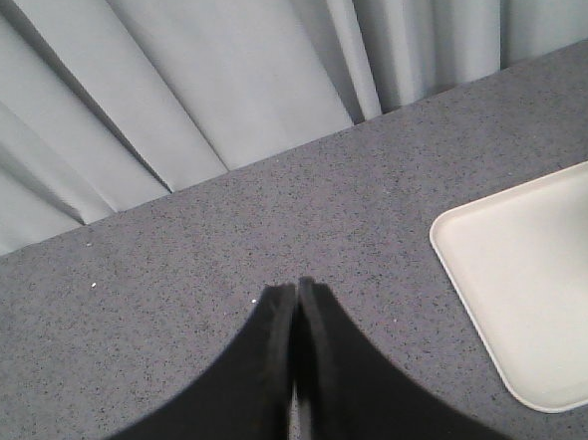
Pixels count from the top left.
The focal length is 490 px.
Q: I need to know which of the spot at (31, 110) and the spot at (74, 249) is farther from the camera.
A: The spot at (74, 249)
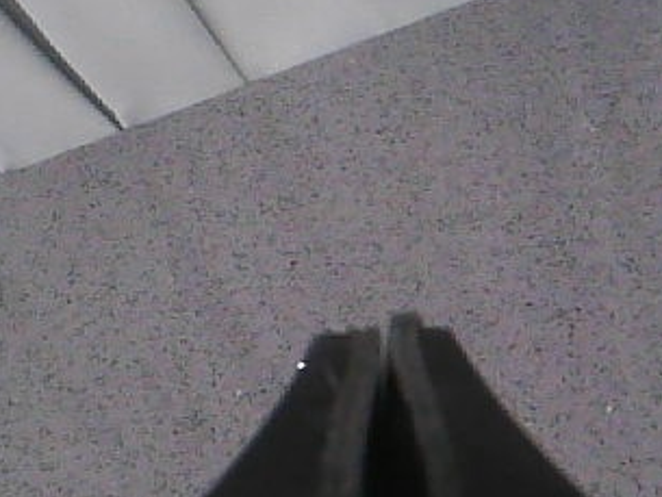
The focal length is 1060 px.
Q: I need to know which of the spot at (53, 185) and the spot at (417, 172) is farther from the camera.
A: The spot at (53, 185)
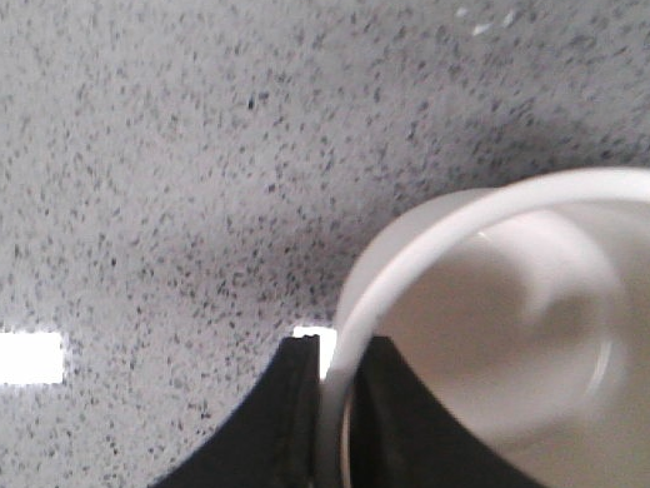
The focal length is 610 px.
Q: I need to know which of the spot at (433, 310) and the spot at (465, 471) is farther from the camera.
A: The spot at (433, 310)
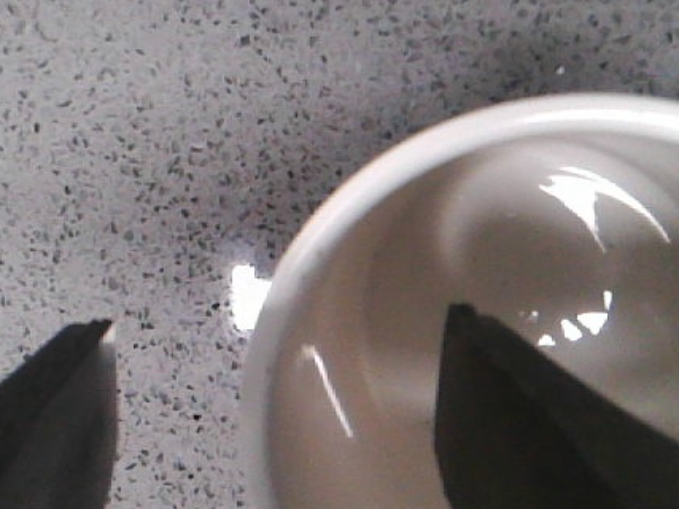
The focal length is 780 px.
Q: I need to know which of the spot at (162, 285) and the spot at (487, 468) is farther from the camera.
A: The spot at (162, 285)
